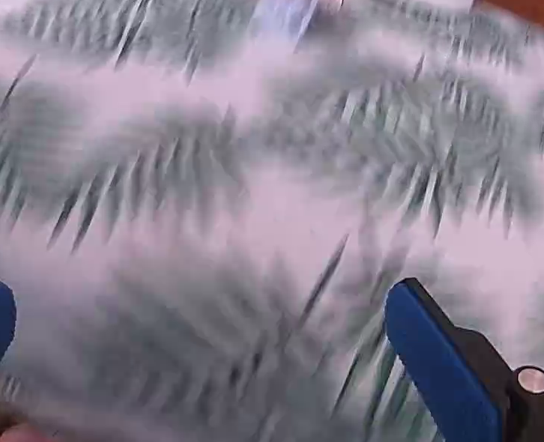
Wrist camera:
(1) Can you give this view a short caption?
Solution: A blurry wrist-camera view of leaf-patterned fabric, with blue gripper fingers at the edges.
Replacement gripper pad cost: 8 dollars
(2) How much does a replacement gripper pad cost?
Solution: A replacement gripper pad costs 8 dollars.
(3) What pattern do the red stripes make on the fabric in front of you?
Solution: No red stripes; it has grey-green leaves.
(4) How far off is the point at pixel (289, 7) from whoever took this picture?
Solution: 29.1 centimetres.
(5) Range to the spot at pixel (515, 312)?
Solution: 17.5 centimetres.
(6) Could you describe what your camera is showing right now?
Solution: The view is mostly a pale, pinkish-white cloth printed with grey-green, palm-like leaves, and it looks blurred. A blue and black gripper finger reaches in at the lower right, with a bit of blue at the left edge. Near the top there is a small pale object that is too blurry to identify.
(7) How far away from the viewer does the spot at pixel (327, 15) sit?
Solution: 34.3 centimetres.
